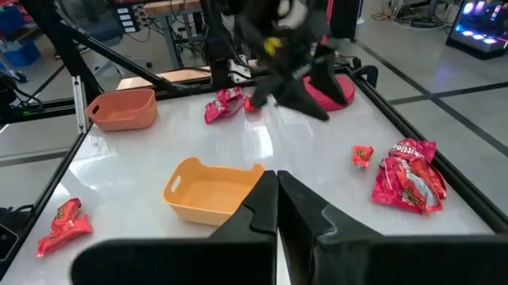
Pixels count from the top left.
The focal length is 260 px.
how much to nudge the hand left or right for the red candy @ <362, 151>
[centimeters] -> right by 19.2 centimeters
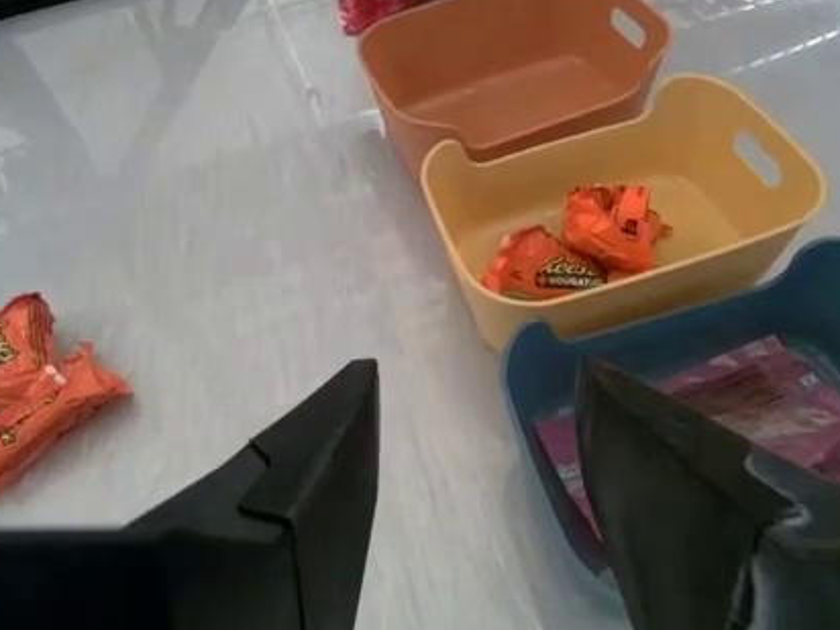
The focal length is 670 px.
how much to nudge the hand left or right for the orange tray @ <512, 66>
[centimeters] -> right by 4.3 centimeters
